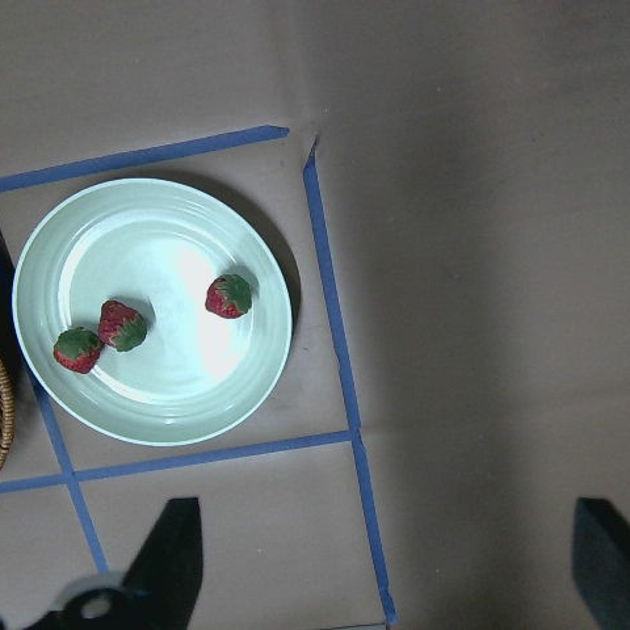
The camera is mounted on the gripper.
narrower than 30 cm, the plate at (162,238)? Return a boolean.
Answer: True
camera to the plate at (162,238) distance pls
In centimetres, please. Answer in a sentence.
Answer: Measured from the camera, the plate at (162,238) is 43.0 cm away.
